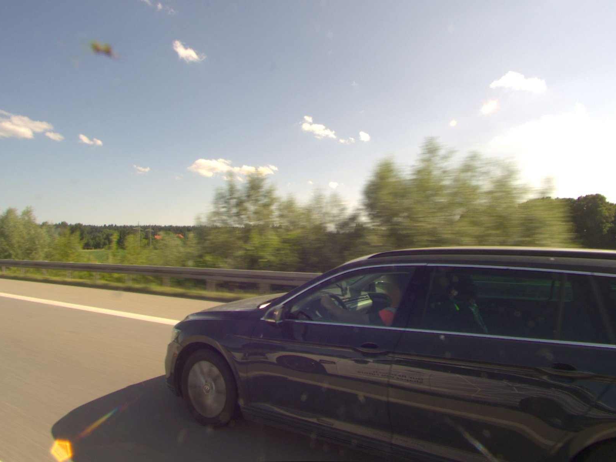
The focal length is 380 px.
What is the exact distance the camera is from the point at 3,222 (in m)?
32.9

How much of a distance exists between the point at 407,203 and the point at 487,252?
2859 mm

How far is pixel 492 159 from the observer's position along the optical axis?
1471cm

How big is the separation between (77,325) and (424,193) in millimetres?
10592

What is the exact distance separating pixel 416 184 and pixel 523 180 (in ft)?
11.8

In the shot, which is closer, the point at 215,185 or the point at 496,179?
the point at 496,179

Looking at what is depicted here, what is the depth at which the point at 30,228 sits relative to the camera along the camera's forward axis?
103 ft

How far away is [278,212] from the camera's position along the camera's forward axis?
1815cm

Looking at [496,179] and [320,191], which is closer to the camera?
[496,179]

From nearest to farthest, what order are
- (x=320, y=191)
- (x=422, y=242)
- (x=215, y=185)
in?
1. (x=422, y=242)
2. (x=320, y=191)
3. (x=215, y=185)

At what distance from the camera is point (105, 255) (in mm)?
24475

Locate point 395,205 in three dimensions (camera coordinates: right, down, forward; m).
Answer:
(2.94, -0.84, 12.70)

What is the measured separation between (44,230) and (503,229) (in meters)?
32.8

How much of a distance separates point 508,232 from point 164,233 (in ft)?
59.2

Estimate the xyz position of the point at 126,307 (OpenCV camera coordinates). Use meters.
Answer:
(-4.18, 1.68, 8.66)

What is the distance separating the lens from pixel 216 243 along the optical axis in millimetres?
18456

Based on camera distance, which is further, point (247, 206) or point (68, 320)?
point (247, 206)

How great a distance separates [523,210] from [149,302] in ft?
39.2

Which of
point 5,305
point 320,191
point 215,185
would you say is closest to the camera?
point 5,305

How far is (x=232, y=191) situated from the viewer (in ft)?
57.5

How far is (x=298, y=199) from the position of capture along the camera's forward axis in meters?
16.4

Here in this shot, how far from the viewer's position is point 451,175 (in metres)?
15.2

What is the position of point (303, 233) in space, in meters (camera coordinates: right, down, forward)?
(-0.19, 0.11, 16.59)
